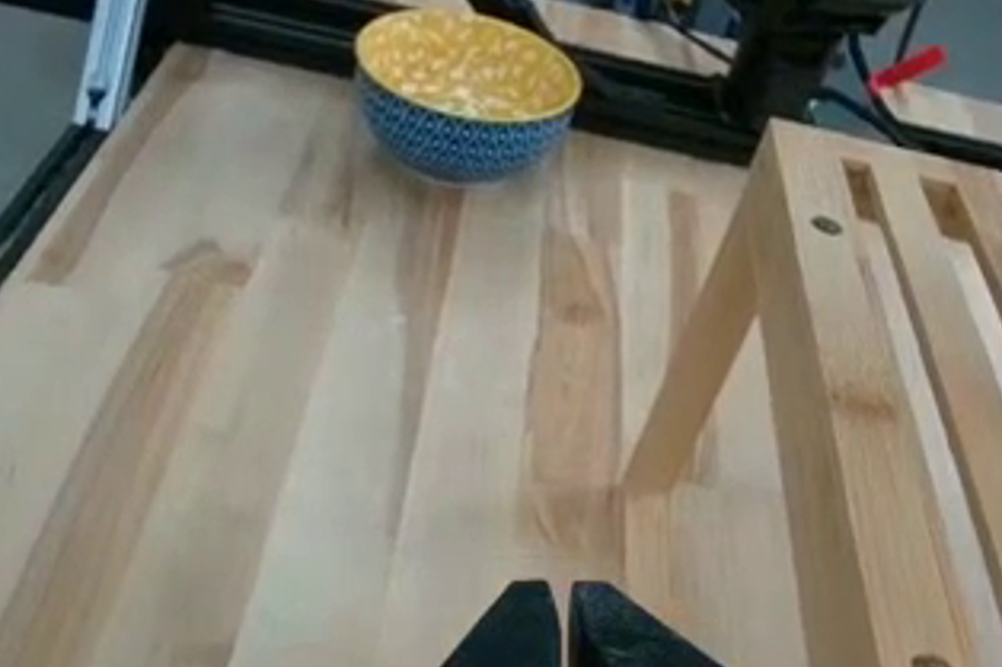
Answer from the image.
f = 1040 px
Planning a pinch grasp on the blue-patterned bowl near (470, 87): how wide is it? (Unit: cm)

Approx. 11.7 cm.

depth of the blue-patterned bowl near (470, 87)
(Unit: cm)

Approx. 58.1 cm.

